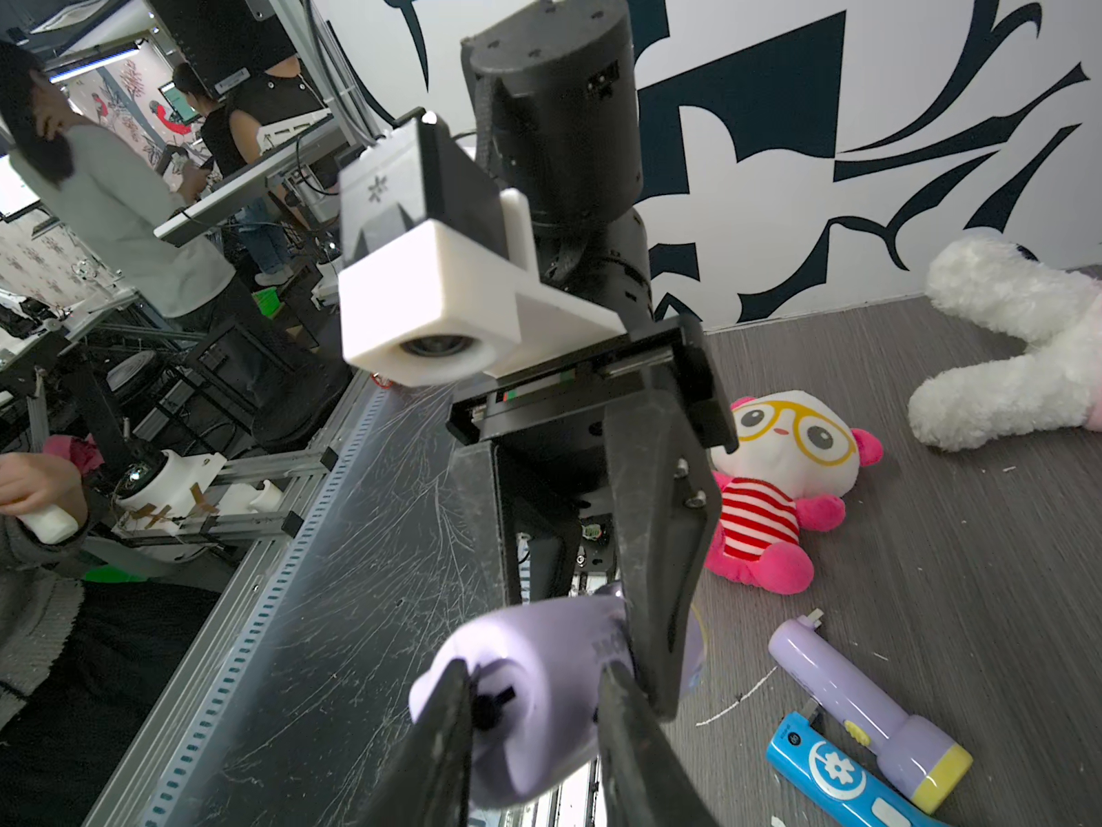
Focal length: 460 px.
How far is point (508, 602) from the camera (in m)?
0.149
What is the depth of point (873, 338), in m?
0.548
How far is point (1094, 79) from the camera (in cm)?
45.7
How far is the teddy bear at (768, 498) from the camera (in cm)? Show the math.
Physical size ≈ 17.8 cm
Endpoints: (724, 577), (823, 403)
Size in the image = √((823 − 724)² + (577 − 403)²) = 200 px
Depth = focal length × physical size ÷ size in the image = 460 × 17.8 ÷ 200 = 40.9 cm
